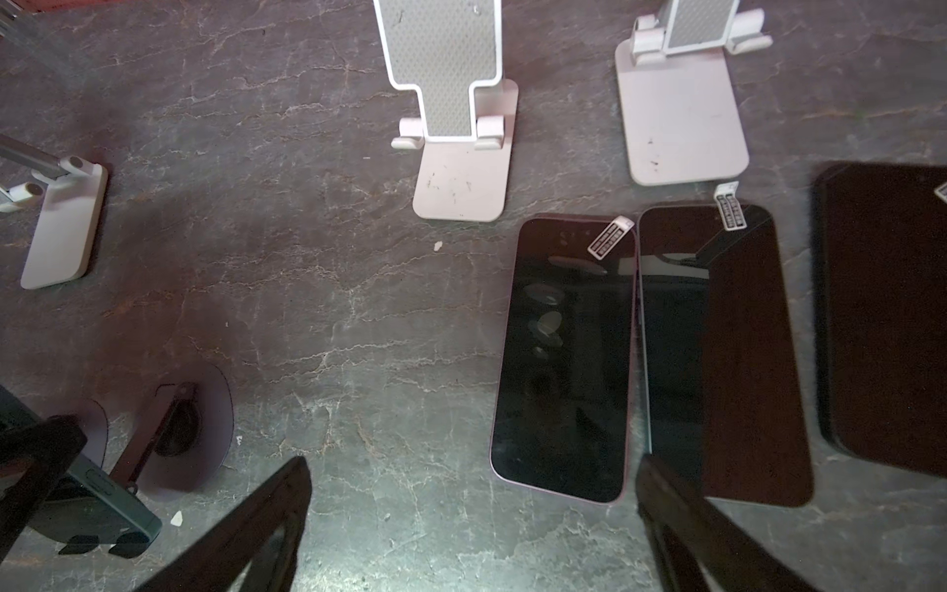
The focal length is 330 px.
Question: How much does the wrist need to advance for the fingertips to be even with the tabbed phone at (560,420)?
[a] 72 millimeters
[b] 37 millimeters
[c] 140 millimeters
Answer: a

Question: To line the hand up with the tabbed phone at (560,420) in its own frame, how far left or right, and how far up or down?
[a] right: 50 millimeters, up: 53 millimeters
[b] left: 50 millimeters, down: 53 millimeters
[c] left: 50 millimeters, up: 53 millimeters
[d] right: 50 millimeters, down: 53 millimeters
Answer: d

